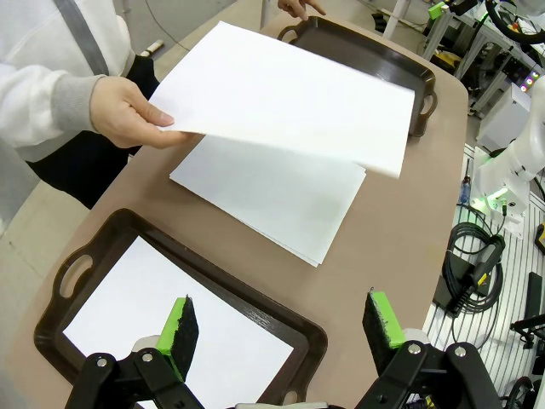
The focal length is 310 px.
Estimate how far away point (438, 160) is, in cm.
60.7
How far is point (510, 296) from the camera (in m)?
0.641
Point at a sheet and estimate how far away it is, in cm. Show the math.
Pixel: (294, 196)
Opposite edges: (204, 138), (343, 219)
Span in pixels = sqrt((343 - 204)^2 + (219 - 138)^2) = 161 px
True span: about 29.4 cm
Distance from the camera = focal length * true span / span in pixels = 310 * 29.4 / 161 = 56.6 cm
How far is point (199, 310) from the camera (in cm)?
42.8
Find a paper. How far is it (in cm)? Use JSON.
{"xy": [249, 87], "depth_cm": 37.4}
